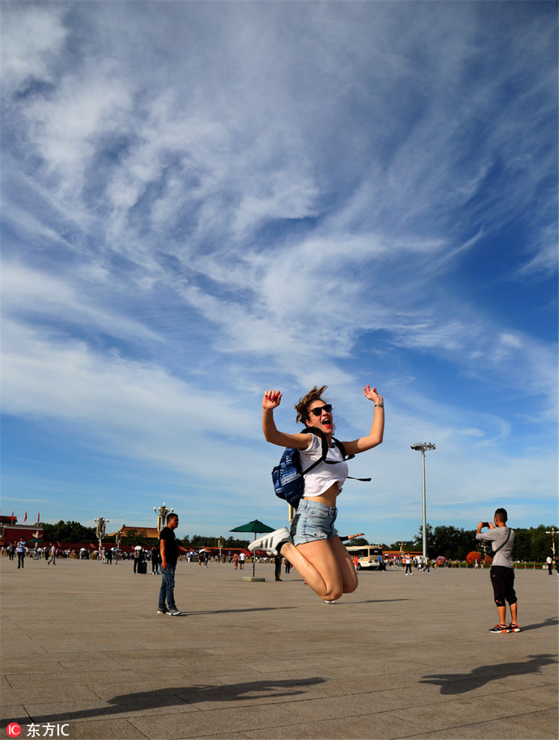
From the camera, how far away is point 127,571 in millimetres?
36469

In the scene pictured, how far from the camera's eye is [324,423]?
4672 mm

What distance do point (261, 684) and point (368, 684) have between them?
1.24m

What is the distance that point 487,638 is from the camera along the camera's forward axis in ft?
34.1

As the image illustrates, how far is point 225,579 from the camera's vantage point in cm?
2948

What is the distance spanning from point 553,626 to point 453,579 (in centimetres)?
2819

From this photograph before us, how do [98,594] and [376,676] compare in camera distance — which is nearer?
[376,676]

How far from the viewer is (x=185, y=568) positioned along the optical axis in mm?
45875

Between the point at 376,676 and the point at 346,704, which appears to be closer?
the point at 346,704

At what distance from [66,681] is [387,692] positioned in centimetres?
350

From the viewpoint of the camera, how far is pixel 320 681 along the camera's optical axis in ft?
21.7

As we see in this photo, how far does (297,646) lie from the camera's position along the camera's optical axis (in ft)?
29.4

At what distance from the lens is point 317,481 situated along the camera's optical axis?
4.55 meters

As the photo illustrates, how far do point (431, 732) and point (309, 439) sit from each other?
9.61ft

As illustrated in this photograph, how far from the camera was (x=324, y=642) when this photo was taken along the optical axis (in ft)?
31.0

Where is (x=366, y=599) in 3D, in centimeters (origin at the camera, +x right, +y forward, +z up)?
(293, 1902, -768)

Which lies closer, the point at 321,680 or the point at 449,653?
the point at 321,680

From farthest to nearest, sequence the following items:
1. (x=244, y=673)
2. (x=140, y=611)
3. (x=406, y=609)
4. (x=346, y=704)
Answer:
(x=406, y=609)
(x=140, y=611)
(x=244, y=673)
(x=346, y=704)

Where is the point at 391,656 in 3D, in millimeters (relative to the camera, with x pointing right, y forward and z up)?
(1639, 8289, -4190)

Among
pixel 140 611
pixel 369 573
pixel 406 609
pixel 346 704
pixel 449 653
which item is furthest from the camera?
pixel 369 573

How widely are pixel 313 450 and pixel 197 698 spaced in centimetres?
316

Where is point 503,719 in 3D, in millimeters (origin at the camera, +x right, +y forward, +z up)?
(2184, 5531, -3402)

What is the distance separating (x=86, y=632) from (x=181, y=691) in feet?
14.5
